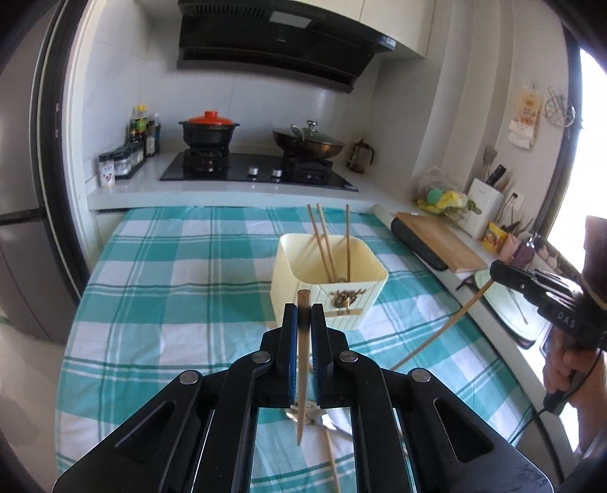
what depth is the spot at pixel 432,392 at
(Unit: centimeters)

Somewhere near 5.5 cm.

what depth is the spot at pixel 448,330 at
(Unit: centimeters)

Somewhere near 43.6 cm.

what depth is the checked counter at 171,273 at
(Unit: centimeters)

Somewhere near 41.9 cm.

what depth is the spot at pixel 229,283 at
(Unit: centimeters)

Somewhere near 43.8 cm.

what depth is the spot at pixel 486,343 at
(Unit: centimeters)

Somewhere near 40.8 cm.

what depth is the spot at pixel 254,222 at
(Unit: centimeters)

Somewhere near 64.8 cm.

